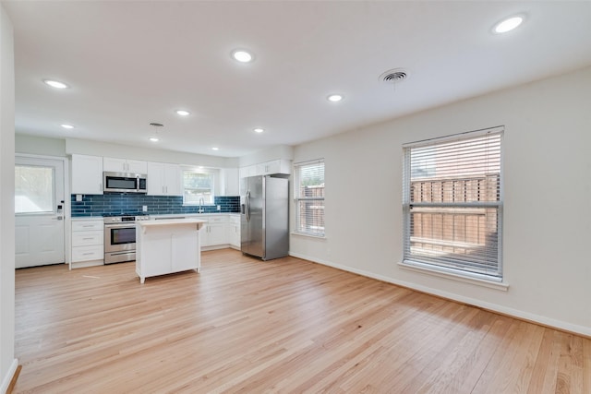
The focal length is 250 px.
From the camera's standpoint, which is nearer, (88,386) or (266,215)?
(88,386)

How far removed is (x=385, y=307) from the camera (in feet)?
9.46

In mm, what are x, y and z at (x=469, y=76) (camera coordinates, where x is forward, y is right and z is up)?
(2395, 1671, 1161)

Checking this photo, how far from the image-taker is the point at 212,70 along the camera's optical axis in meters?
2.28

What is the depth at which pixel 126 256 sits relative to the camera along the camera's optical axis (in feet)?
16.8

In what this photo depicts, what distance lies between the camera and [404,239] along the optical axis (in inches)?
141

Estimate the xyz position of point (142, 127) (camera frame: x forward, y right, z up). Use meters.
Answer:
(4.08, -2.50, 1.13)

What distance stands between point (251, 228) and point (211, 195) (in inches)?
79.0

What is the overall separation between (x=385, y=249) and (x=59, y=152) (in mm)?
6363

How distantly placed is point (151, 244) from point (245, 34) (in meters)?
3.38

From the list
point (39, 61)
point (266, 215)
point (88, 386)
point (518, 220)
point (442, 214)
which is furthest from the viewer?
point (266, 215)

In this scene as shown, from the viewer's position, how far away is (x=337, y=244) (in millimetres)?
4547

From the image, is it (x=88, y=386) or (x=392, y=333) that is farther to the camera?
(x=392, y=333)

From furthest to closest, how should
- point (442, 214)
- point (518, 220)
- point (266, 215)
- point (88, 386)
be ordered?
point (266, 215)
point (442, 214)
point (518, 220)
point (88, 386)

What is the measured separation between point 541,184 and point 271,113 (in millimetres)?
3085

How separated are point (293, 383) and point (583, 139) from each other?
325 centimetres

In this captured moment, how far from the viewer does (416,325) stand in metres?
2.48

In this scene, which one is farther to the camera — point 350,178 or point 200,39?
point 350,178

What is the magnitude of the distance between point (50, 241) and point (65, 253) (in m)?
0.34

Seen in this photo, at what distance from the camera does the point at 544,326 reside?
7.98 ft

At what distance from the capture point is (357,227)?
4176mm

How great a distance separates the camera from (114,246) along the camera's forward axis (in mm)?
4953

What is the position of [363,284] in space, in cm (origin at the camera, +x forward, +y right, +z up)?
(367, 100, -129)
